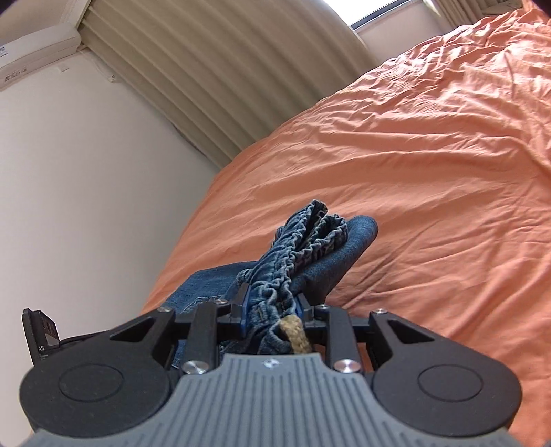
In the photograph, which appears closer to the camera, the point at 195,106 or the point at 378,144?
the point at 378,144

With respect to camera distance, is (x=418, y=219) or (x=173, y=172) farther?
(x=173, y=172)

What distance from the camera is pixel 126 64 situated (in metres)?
1.465

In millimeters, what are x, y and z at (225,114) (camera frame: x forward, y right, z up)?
(1696, -332, 826)

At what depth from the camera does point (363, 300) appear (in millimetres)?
262

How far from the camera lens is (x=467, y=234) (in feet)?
0.699

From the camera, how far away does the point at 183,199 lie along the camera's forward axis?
167.1 cm

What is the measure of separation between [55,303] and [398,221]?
134.4 cm

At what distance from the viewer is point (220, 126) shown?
1.755 m

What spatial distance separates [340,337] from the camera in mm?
72

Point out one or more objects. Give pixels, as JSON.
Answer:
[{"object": "drawstring", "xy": [296, 330]}]

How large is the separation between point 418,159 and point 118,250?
138.0 cm

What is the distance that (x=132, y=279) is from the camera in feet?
3.987

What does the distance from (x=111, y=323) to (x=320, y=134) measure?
123.6 cm

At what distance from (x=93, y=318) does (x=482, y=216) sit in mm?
1405

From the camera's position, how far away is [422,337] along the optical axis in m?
0.067

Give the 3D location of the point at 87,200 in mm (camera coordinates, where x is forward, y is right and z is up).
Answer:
(1143, -1007, 158)
